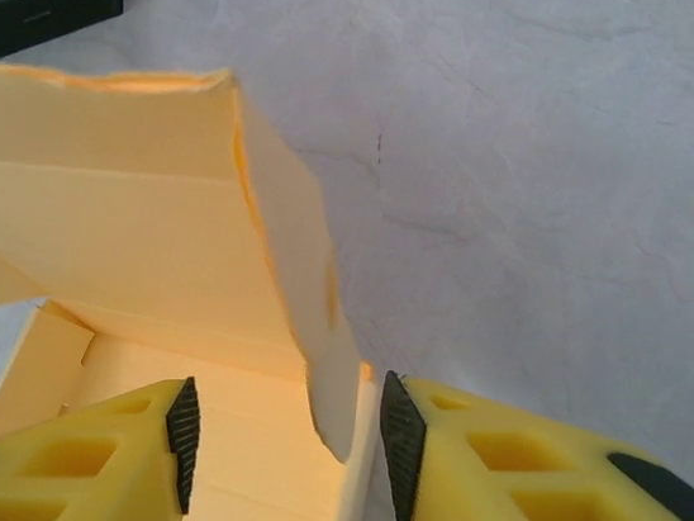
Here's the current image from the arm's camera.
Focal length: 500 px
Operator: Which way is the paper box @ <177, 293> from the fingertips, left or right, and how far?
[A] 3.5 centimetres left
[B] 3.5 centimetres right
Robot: A
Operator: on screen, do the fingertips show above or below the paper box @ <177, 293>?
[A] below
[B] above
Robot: A
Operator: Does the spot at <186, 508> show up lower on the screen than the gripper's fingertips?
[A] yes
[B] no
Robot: A
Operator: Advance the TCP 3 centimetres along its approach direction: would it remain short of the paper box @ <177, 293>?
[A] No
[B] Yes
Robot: B
